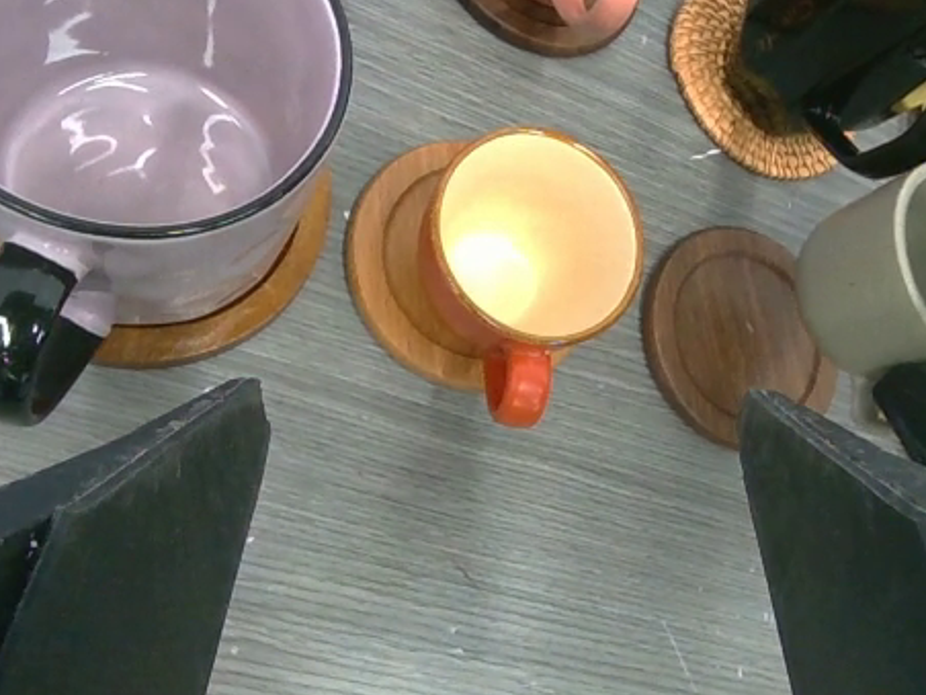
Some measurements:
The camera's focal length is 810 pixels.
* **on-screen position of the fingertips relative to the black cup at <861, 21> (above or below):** below
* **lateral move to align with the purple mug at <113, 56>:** left: 108mm
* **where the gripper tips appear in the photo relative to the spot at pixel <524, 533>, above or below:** above
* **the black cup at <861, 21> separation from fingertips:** 202mm
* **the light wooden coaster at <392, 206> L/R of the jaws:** left
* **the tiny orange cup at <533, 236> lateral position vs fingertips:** right: 8mm
